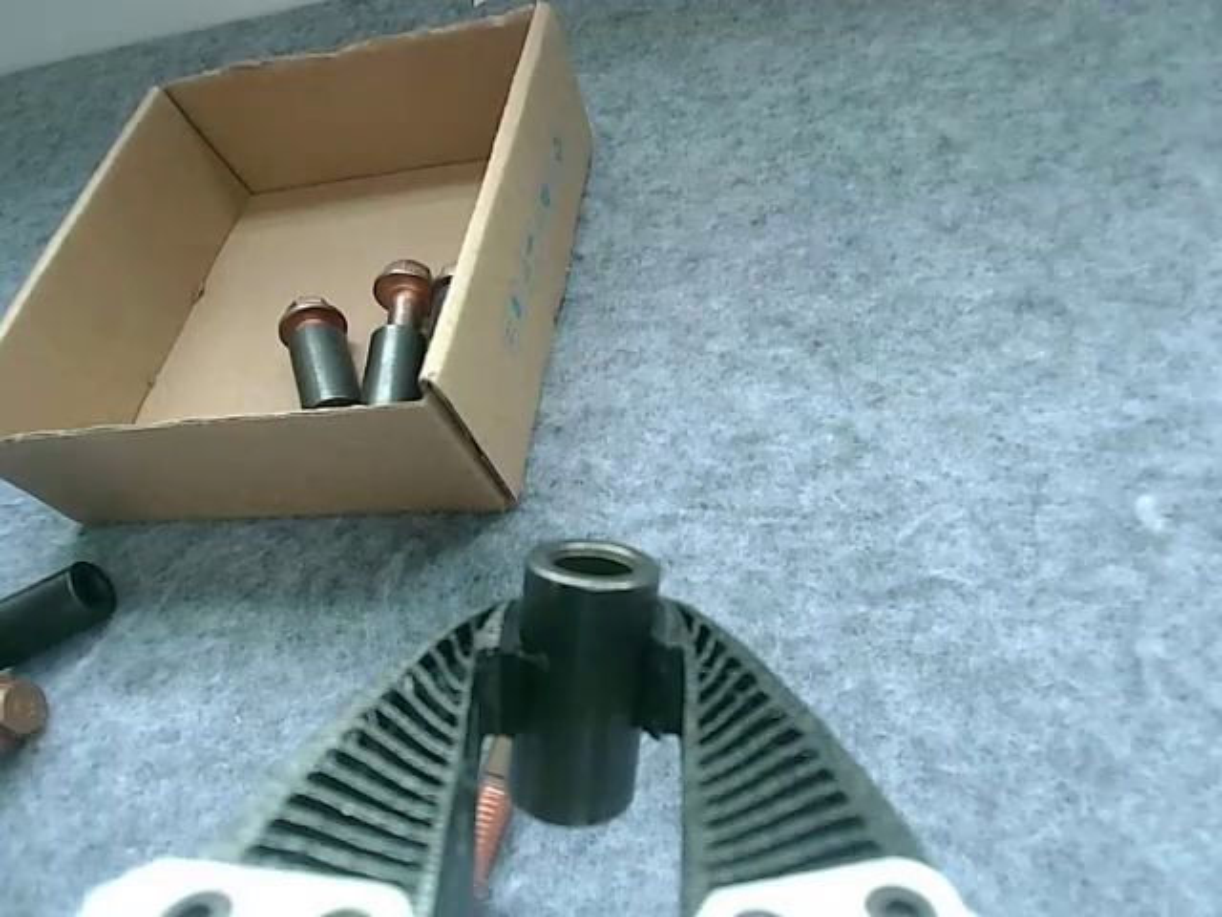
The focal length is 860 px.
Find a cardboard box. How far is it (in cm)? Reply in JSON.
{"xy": [264, 182], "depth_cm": 33.8}
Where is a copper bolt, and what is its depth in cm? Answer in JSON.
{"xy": [405, 281], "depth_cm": 26.4}
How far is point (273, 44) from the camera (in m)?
0.420
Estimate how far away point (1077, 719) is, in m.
0.167
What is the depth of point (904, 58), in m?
0.290
